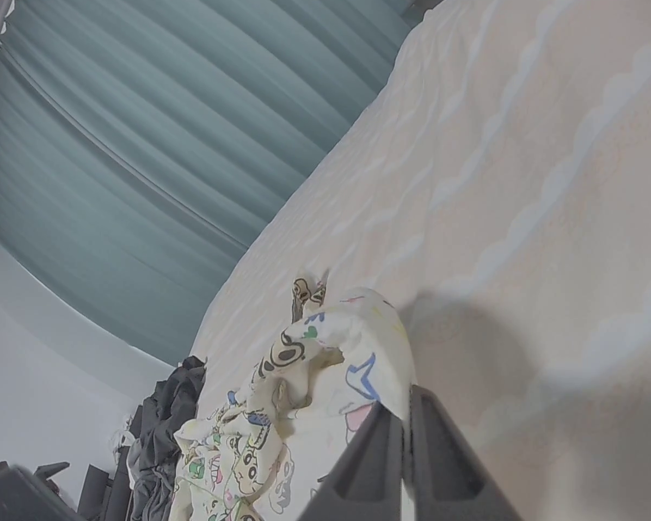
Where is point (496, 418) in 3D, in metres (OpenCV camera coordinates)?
(0.067, 0.068, 0.093)

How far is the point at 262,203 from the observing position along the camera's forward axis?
163.4 cm

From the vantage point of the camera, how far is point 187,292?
6.915 ft

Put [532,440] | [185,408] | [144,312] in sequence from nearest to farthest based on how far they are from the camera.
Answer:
[532,440], [185,408], [144,312]

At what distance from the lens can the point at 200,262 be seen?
1918 millimetres

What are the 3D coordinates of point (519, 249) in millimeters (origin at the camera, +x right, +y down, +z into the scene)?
(97, -5, 120)

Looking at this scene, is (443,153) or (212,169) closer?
(443,153)

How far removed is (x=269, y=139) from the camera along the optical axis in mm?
1426

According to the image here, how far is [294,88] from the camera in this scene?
1.271 m

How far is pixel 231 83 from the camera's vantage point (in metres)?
1.268

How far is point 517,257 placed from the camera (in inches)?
4.72

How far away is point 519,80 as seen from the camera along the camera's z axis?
13.5 centimetres

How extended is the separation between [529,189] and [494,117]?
73 millimetres

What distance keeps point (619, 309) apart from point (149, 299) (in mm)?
2601

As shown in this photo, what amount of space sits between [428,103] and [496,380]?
0.314 m

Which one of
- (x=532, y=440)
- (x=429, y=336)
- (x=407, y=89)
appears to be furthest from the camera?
(x=407, y=89)

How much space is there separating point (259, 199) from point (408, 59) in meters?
1.303

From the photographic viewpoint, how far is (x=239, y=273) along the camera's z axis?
1221 millimetres

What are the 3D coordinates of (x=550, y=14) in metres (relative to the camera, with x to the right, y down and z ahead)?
(0.136, -0.165, 0.105)

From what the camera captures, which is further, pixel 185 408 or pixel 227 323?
pixel 227 323

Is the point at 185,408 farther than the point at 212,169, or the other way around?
the point at 212,169

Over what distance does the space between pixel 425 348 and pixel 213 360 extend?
2.355 feet

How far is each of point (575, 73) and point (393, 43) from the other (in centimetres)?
141.1
